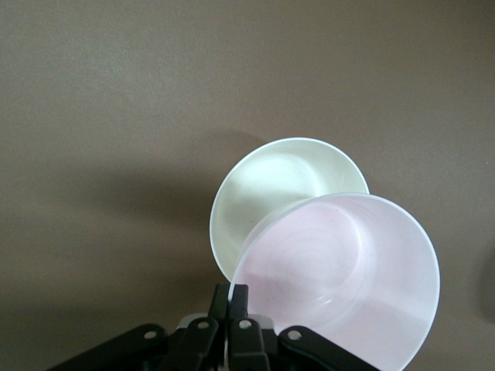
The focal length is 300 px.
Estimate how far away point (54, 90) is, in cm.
19.4
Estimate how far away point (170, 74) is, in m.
0.209
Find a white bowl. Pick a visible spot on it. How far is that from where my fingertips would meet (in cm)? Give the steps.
Where the fingertips would meet: pixel (231, 302), depth ≈ 16.4 cm
White bowl: pixel (291, 170), depth ≈ 24.3 cm
Ahead = object depth − fingertip depth = 24.3 − 16.4 = 7.9 cm
Right of the fingertips ≈ 4.4 cm
Down from the fingertips ≈ -7.7 cm
Distance = √(ahead² + right² + down²) = √(7.9² + 4.4² + (-7.7)²) = 11.9 cm
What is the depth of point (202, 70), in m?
0.214
